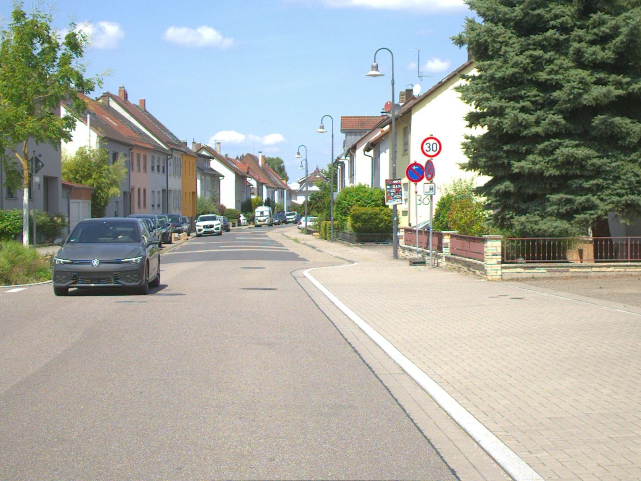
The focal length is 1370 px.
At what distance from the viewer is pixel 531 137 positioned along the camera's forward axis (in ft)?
105

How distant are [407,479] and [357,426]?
2051 millimetres

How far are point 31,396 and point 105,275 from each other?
14273 mm

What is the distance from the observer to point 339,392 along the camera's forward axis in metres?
11.9

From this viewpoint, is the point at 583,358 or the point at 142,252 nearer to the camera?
the point at 583,358

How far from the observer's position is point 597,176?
30.8m

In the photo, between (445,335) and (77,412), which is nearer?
(77,412)

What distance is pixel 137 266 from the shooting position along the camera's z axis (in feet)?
85.4

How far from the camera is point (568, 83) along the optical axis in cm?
3094

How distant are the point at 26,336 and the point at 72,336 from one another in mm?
629

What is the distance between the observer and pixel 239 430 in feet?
32.2

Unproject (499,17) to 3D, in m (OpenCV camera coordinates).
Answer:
(4.21, -5.20, 32.27)

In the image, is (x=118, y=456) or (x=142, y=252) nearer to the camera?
(x=118, y=456)

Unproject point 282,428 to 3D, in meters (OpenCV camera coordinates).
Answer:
(-0.28, 1.36, 10.00)

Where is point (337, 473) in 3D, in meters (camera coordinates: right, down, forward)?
(0.10, 1.38, 8.20)

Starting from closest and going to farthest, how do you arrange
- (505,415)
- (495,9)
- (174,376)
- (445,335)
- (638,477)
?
1. (638,477)
2. (505,415)
3. (174,376)
4. (445,335)
5. (495,9)

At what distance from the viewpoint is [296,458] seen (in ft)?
28.6

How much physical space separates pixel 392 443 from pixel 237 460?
118 centimetres

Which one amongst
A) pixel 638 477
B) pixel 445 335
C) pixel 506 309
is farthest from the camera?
pixel 506 309

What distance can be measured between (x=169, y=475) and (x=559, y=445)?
8.71 ft

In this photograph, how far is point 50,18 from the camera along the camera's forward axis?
113ft

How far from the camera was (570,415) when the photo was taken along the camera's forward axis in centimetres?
1036

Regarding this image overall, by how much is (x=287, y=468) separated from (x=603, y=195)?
76.4 feet
